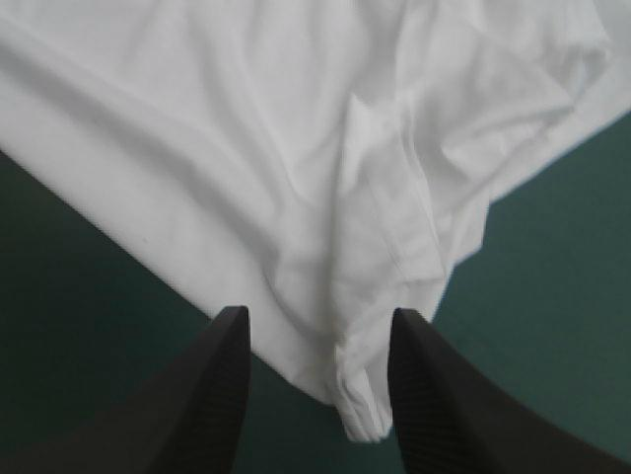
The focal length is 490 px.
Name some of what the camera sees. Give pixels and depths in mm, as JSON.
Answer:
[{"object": "T-shirt", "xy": [247, 148], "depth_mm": 278}]

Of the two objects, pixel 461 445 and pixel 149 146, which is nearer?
pixel 461 445

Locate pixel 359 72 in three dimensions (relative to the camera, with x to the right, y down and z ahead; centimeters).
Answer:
(2.6, -8.2, 28.4)

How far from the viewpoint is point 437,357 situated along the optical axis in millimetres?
93

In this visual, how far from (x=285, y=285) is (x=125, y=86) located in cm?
14.9

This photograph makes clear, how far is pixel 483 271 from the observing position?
0.265 meters

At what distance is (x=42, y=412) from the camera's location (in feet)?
0.866

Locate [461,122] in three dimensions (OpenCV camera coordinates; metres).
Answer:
(0.083, -0.051, 0.276)

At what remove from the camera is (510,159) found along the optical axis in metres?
0.271

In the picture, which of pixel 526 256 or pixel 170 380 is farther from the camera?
pixel 526 256

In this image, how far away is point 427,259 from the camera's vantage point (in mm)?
266

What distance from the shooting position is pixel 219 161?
0.278 m

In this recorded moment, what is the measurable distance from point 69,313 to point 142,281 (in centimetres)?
4.3

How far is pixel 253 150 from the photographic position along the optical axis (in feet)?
0.912

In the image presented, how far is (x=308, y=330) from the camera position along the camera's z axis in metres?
0.262

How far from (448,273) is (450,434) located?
0.650 ft

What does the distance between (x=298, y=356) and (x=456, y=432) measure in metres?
0.197
